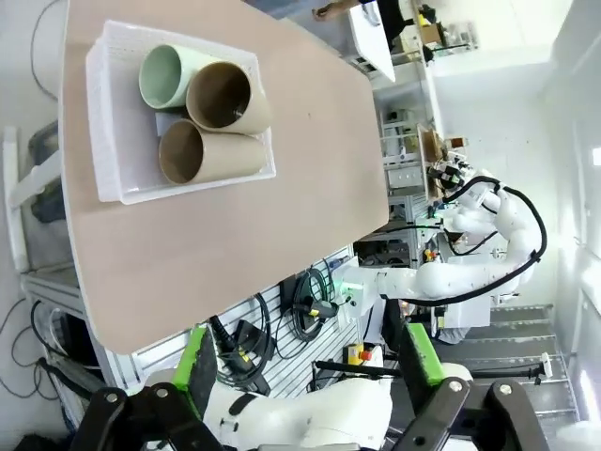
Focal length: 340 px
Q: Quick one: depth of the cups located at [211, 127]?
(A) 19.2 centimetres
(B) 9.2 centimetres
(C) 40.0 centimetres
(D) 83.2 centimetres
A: C
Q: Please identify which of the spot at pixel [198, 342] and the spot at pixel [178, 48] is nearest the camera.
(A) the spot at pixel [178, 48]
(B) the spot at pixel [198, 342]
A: B
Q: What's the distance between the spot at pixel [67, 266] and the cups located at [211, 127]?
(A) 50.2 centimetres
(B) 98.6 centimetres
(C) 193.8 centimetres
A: B
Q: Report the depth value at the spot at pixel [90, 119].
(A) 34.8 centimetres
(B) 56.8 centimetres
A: A
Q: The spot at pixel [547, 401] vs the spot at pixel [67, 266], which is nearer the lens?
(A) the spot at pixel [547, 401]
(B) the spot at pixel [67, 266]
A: B
